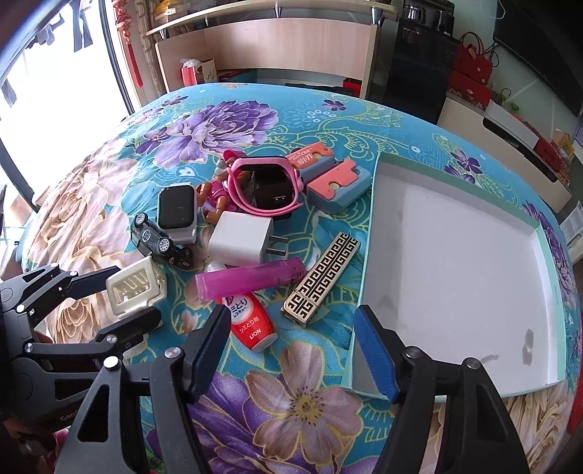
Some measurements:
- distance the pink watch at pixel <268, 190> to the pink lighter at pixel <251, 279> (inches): 3.0
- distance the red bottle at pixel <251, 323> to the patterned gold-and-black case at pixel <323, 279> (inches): 2.3
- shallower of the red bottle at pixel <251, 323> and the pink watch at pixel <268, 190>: red bottle
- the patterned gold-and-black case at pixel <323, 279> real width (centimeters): 2.1
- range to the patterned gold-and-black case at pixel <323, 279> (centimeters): 15.7
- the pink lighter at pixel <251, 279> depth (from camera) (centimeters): 14.8
